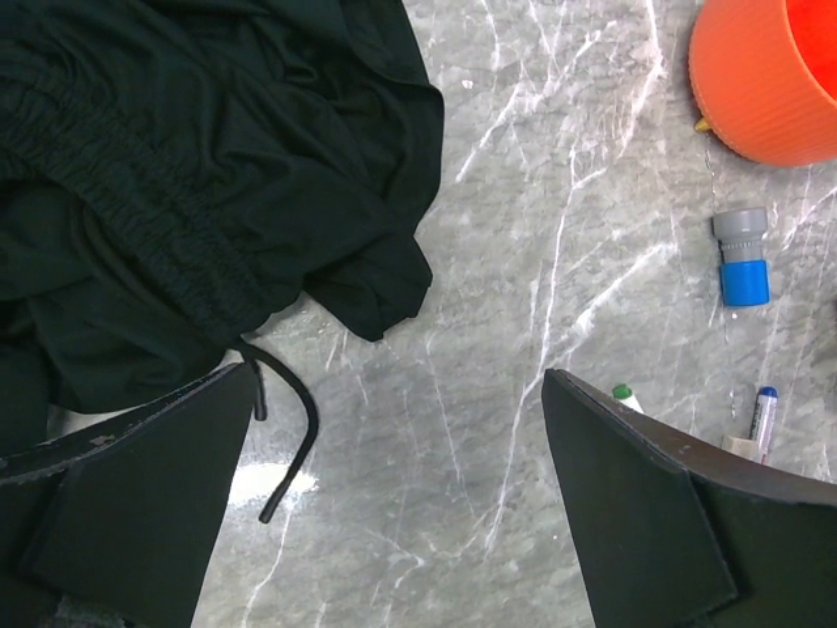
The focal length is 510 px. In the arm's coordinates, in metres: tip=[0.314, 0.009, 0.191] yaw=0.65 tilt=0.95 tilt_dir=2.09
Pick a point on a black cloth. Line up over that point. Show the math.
Black cloth: pixel (213, 160)
Spot straight below the gripper: (358, 360)
Gap right in the picture ≈ -0.078 m
Gap up in the picture ≈ 0.101 m
Picture right, in the arm's axes = (cos(yaw), sin(yaw)) = (cos(0.65), sin(0.65)) = (0.796, 0.605)
Picture up, in the arm's axes = (-sin(yaw), cos(yaw)) = (-0.605, 0.796)
Move = gap right × picture right + gap up × picture up = -0.078 × (0.796, 0.605) + 0.101 × (-0.605, 0.796) = (-0.123, 0.033) m
Target = tip + move = (0.314, 0.009) + (-0.123, 0.033) = (0.191, 0.042) m
Length of the move = √((-0.123)² + 0.033²) = 0.127 m
Lined up before the move (within 0.02 m)? 0.127 ≥ 0.02, so no
